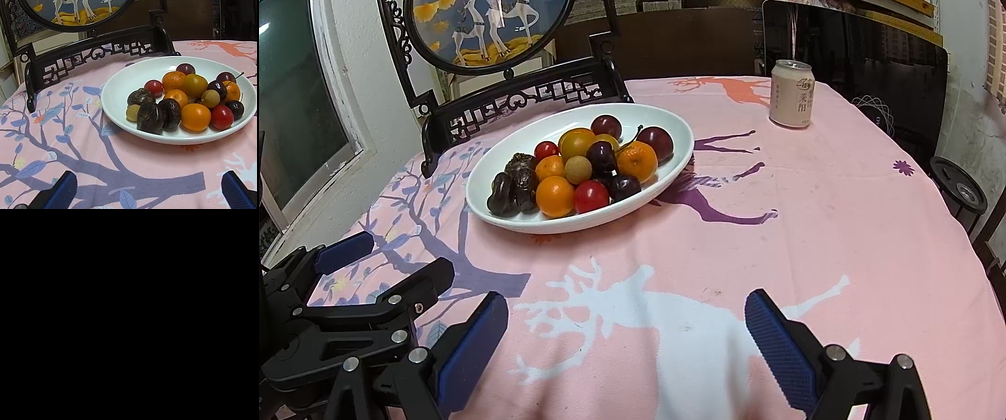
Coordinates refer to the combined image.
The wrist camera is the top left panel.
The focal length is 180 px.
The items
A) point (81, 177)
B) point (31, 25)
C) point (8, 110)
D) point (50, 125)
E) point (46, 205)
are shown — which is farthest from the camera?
point (31, 25)

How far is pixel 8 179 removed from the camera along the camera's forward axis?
0.212 meters

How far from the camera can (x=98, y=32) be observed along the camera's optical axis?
410 millimetres

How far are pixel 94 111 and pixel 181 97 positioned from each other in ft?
0.489

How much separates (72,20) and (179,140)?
35.3cm

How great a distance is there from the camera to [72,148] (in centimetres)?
24.6

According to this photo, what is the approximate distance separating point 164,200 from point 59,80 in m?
0.380

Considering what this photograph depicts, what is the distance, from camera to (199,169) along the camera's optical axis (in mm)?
184

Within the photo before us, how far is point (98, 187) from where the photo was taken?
0.610ft

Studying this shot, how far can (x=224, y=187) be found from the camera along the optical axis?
96 mm

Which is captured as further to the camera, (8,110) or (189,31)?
(189,31)

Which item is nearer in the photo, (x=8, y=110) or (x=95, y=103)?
(x=95, y=103)

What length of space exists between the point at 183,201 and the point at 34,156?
0.222 m

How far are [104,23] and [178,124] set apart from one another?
30.8 centimetres

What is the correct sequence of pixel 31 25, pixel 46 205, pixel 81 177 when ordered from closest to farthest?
pixel 46 205 → pixel 81 177 → pixel 31 25

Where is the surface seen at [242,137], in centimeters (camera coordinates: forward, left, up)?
(20.7, -15.5, -4.3)

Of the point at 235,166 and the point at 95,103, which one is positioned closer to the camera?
the point at 235,166

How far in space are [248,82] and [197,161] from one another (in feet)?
0.586

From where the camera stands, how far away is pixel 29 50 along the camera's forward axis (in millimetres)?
368

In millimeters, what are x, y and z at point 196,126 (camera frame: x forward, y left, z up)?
(210, -84, -27)

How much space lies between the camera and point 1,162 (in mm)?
245

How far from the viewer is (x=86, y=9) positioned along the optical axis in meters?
0.370

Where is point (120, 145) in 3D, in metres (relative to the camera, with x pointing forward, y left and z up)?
(0.235, 0.011, -0.054)
